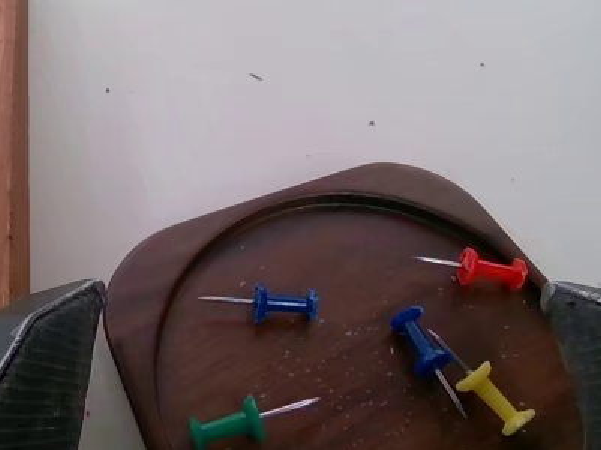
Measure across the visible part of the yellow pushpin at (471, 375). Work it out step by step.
True size: about 2.6 cm
Edges: (429, 332), (522, 426)
Apparent size = sqrt((522 - 429)^2 + (426 - 332)^2) = 132 px
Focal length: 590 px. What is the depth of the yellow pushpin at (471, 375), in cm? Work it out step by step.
Depth = focal length * true size / apparent size = 590 * 2.6 / 132 = 11.6 cm
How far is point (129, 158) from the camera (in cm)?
15.9
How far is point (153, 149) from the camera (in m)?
0.16
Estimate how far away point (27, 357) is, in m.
0.07
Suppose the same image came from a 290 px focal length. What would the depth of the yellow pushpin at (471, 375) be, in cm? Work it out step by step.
Depth = focal length * true size / apparent size = 290 * 2.6 / 132 = 5.7 cm
